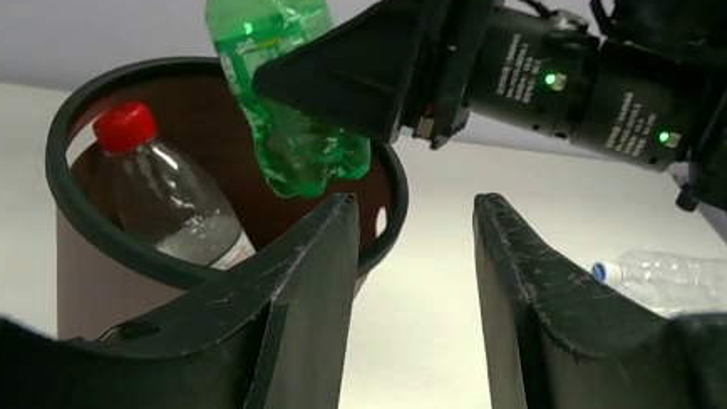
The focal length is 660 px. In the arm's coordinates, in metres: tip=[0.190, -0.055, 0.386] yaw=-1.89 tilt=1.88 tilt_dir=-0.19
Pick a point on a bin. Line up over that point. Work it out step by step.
Bin: pixel (116, 275)
Spot straight below the gripper: below the picture
Error right in the picture ≈ -0.089 m
Error up in the picture ≈ 0.093 m
Picture right, in the arm's axes = (cos(yaw), sin(yaw)) = (cos(-1.89), sin(-1.89)) = (-0.314, -0.949)
Picture up, in the arm's axes = (-sin(yaw), cos(yaw)) = (0.949, -0.314)
Move = error right * picture right + error up * picture up = -0.089 * (-0.314, -0.949) + 0.093 * (0.949, -0.314) = (0.116, 0.055) m
New position = tip + move = (0.190, -0.055) + (0.116, 0.055) = (0.306, 0.000) m
Length of the move = sqrt(0.116^2 + 0.055^2) = 0.128 m
Lined up before the move (within 0.02 m)? 0.128 >= 0.02, so no
